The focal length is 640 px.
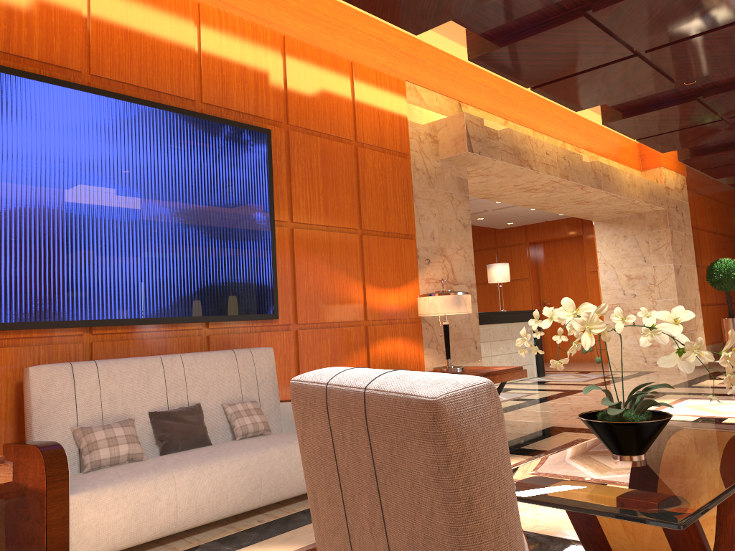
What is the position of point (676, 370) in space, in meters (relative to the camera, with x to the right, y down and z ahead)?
(5.18, 2.02, 10.65)

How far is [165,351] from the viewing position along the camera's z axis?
161 inches

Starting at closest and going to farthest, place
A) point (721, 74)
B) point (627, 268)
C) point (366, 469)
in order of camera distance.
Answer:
1. point (366, 469)
2. point (721, 74)
3. point (627, 268)

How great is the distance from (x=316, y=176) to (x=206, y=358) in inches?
75.2

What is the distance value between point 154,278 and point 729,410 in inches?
221

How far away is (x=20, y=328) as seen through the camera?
341 cm

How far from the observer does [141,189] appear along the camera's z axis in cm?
404

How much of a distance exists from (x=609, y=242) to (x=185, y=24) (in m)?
9.25

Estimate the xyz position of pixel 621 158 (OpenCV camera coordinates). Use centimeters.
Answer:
(423, -152, 1060)

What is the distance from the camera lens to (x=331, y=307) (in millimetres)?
5213

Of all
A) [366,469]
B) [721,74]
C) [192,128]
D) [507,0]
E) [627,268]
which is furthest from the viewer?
[627,268]

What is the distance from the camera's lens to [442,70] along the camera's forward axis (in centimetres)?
692

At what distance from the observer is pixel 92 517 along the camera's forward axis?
9.55 feet

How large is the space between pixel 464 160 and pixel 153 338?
13.0 feet

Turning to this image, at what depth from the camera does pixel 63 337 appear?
364cm

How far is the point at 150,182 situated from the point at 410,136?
300cm

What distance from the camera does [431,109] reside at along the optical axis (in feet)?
22.0

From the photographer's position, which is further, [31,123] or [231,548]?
[31,123]

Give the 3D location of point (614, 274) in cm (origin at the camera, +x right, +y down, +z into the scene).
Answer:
(447, 44, 1154)

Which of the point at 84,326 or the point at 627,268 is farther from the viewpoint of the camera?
the point at 627,268

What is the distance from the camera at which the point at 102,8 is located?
13.3 ft

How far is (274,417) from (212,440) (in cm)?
50

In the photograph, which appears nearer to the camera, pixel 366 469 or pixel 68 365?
pixel 366 469
